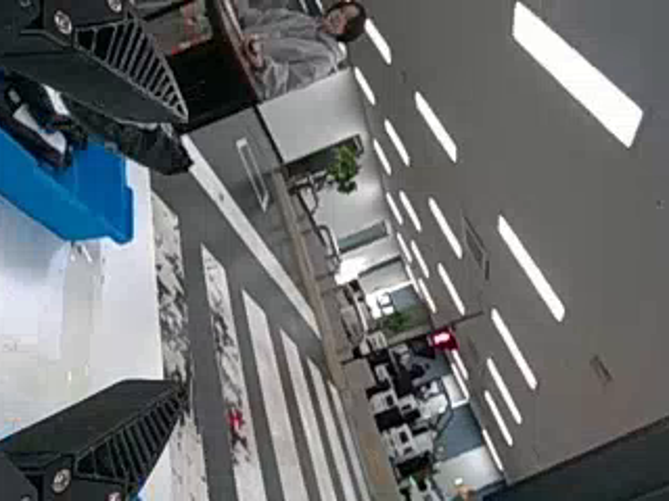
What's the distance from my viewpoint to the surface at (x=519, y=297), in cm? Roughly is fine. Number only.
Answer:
534
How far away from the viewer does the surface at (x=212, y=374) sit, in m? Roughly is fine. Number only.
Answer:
2.76
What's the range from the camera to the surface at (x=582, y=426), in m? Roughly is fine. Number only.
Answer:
4.92
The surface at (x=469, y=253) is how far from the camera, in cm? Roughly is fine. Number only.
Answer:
651
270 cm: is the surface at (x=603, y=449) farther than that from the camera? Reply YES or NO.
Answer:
NO
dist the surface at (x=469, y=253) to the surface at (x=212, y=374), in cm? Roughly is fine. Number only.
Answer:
467
